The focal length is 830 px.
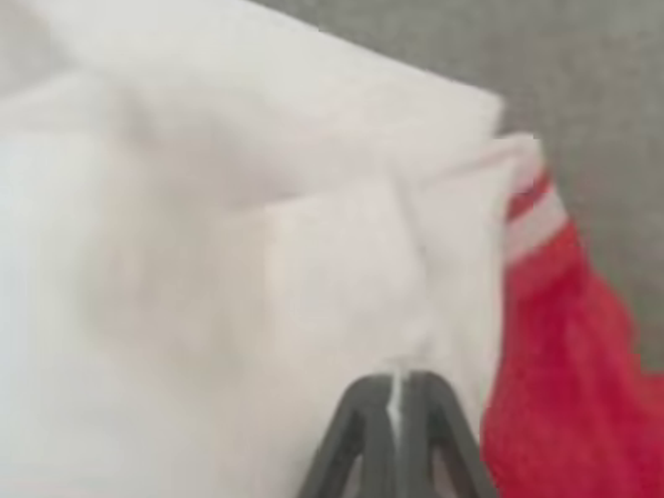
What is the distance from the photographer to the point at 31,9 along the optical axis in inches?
6.90

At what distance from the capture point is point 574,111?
152mm

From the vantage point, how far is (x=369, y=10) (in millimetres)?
168

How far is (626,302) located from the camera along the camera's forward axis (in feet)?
0.46

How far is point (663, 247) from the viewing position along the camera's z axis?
0.464 ft

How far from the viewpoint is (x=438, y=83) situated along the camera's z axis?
0.15m

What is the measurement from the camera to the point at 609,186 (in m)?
0.15

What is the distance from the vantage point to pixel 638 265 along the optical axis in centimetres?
14.2

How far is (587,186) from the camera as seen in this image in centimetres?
14.8
